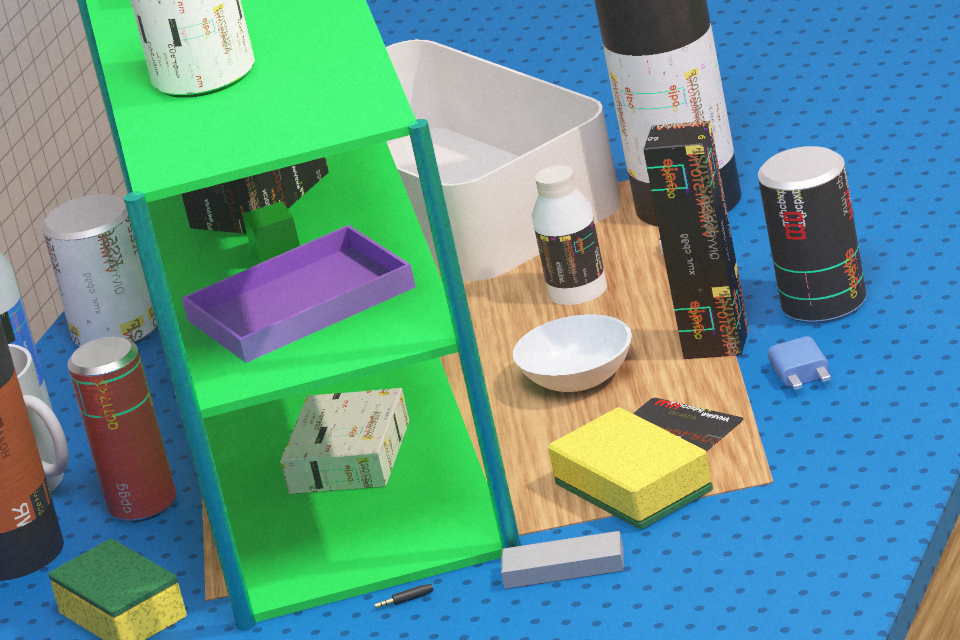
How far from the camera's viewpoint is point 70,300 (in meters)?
3.163

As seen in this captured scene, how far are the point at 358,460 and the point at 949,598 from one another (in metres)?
1.154

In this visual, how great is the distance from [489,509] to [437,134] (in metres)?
0.657

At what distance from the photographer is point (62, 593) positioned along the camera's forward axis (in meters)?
2.807

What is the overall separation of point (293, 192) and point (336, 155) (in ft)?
0.251

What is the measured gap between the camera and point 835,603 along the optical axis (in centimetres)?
264.6

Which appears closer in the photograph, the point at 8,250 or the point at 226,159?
the point at 226,159

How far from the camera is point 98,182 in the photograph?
368.7cm

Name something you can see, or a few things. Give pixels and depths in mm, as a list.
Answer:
- block [562,560]: 2731 mm
- card [689,421]: 2895 mm

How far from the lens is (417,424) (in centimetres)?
295.7

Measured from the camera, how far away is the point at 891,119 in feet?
10.745

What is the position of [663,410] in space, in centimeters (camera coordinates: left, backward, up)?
(-13.6, -291.6, -6.7)

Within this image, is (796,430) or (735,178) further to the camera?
(735,178)

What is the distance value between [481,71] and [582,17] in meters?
0.277

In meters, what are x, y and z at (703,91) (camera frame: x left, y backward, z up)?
(-0.178, -3.128, 0.182)

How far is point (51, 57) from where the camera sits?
3.602 meters

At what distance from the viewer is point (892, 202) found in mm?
3143

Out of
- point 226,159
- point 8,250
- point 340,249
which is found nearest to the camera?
point 226,159
